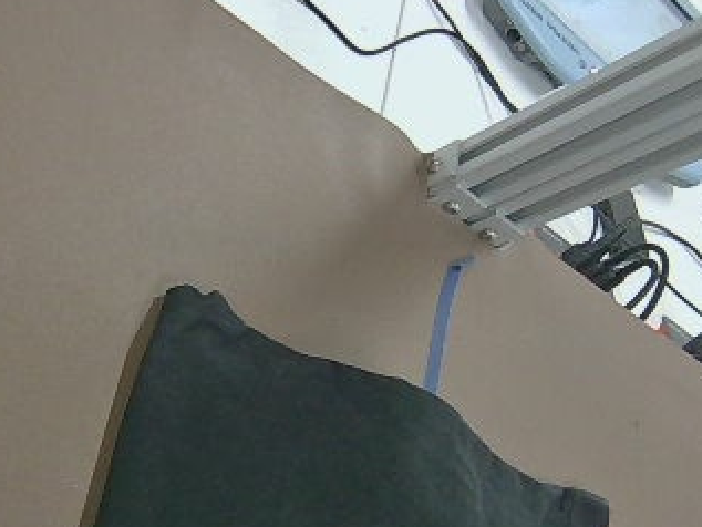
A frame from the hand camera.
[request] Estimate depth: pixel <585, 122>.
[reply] 53.7 cm.
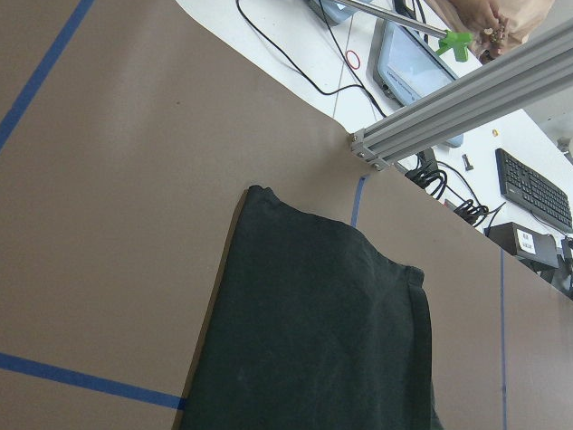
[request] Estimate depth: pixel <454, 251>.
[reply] 72.6 cm.
